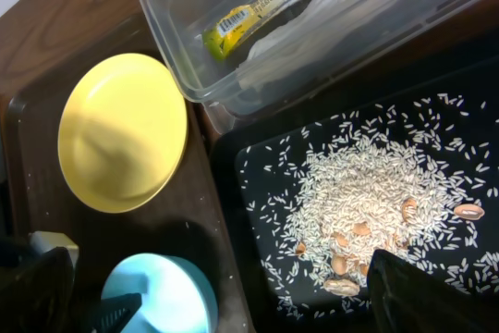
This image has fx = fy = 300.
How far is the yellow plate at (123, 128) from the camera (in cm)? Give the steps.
Actual span ≈ 18.2 cm
Opposite edges: (122, 54), (122, 211)
Apparent span = 211 − 54 = 157 px
Distance = focal length × actual span ÷ apparent span = 300 × 18.2 ÷ 157 = 34.8 cm
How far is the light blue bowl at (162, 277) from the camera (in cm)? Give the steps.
Actual span ≈ 10.9 cm
Opposite edges: (102, 293), (212, 293)
Apparent span = 212 − 102 = 110 px
Distance = focal length × actual span ÷ apparent span = 300 × 10.9 ÷ 110 = 29.7 cm
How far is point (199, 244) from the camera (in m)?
0.308
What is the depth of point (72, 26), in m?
0.420
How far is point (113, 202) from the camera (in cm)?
34.9
